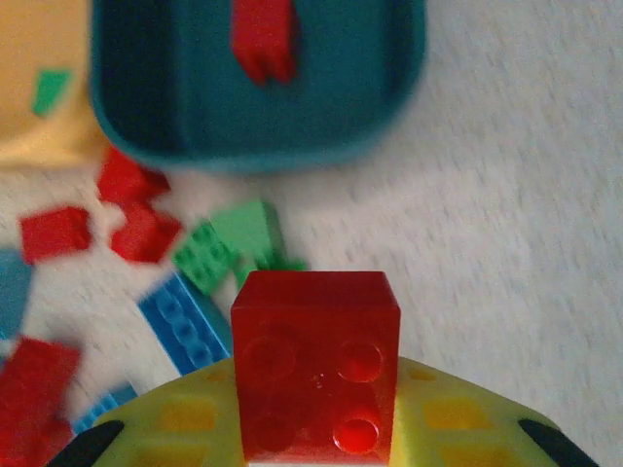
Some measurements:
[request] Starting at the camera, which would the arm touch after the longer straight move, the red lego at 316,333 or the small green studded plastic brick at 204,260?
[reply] The small green studded plastic brick
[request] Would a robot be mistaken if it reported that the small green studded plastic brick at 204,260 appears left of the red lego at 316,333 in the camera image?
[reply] No
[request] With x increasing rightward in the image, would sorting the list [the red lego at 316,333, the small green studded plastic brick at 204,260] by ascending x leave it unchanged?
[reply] No
